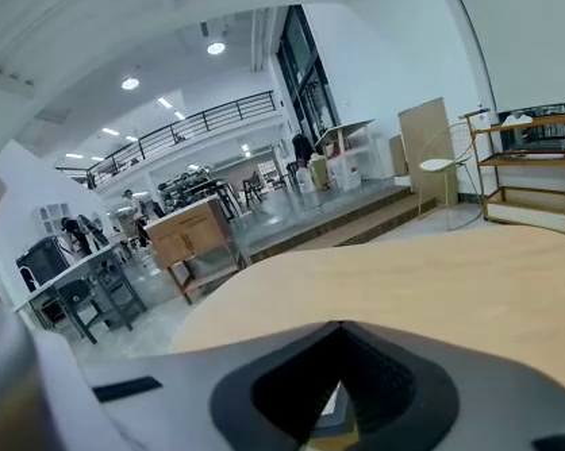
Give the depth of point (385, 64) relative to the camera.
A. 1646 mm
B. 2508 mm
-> A
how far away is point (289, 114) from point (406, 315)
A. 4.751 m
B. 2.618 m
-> A
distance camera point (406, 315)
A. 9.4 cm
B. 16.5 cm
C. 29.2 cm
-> C
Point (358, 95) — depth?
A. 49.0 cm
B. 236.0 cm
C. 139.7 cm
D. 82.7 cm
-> B
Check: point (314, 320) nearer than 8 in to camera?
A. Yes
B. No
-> B
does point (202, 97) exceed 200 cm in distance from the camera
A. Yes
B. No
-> A
